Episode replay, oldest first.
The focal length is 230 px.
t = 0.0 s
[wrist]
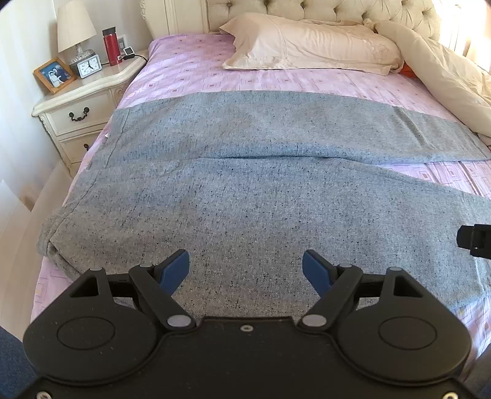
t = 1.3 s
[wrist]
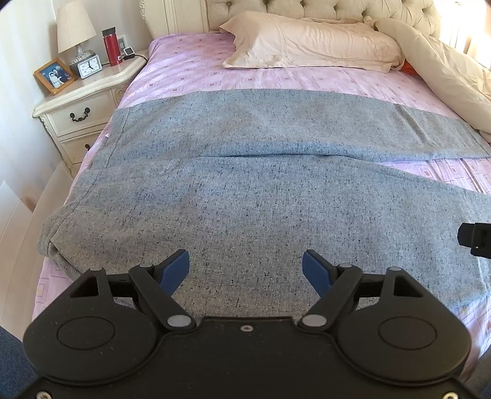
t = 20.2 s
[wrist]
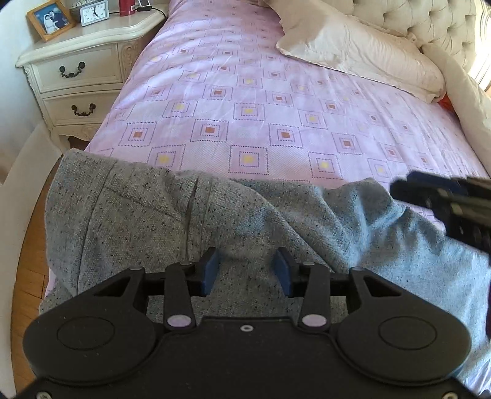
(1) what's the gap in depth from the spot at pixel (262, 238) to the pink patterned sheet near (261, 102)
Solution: 136 millimeters
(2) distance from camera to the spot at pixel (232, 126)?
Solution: 242 millimeters
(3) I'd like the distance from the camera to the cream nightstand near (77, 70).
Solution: 485 millimeters
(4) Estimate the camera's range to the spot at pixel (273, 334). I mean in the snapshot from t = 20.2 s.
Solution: 56 millimeters
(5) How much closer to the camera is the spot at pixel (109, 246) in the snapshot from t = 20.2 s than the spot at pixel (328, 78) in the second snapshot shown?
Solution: 348 millimeters
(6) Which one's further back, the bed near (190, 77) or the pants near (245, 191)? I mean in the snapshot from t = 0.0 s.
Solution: The bed
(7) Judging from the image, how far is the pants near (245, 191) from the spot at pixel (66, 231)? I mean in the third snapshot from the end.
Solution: 217 millimeters
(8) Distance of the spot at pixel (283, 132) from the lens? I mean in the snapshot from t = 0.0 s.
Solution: 298 millimeters
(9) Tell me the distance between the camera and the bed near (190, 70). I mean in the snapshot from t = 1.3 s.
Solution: 524 millimeters
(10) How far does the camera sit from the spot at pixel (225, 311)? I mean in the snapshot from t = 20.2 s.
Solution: 130 millimeters
